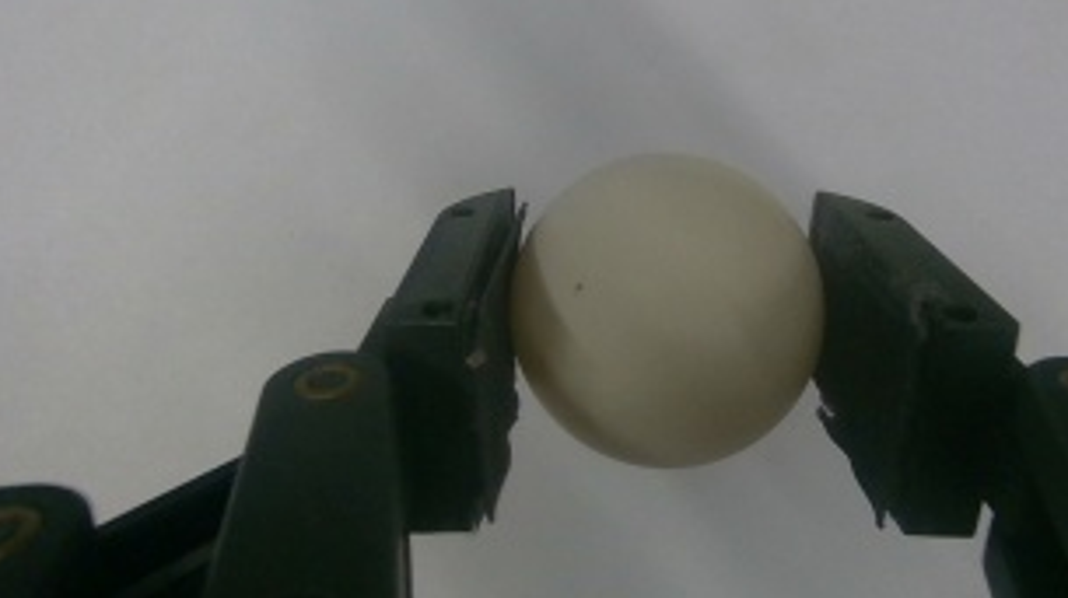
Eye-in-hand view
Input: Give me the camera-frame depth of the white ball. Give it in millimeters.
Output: 80 mm.
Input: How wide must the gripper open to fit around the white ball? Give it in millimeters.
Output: 35 mm.
